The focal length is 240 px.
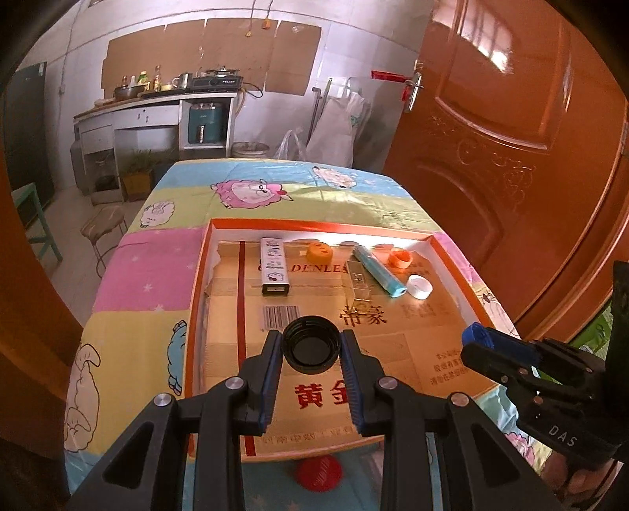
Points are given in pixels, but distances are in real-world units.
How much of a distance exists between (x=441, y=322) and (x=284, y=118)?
1906mm

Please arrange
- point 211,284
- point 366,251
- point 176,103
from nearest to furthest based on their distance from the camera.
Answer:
1. point 211,284
2. point 366,251
3. point 176,103

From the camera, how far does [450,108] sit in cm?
56.2

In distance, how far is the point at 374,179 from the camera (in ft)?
1.752

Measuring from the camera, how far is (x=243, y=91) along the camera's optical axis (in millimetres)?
1365

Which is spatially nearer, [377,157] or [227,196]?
[227,196]

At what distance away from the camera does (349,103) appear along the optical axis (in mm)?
1077

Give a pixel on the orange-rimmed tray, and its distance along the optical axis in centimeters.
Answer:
(202, 268), 19.9 centimeters

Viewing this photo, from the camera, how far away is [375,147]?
135.5 centimetres

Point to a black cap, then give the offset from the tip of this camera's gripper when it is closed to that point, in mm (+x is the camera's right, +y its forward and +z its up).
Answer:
(311, 348), offset (0, -9, -3)

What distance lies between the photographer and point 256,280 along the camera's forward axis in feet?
0.751

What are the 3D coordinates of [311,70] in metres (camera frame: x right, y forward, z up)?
(-0.011, 1.386, 1.605)

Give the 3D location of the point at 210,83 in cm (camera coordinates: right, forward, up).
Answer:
(-58.1, 95.4, 108.6)

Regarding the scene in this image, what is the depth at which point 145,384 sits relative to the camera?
13.6 cm

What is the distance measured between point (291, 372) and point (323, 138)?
1.409 metres

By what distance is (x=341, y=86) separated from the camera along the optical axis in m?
1.529

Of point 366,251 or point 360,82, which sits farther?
point 360,82

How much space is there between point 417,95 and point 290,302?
38.27 inches

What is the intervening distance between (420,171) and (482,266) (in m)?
0.424
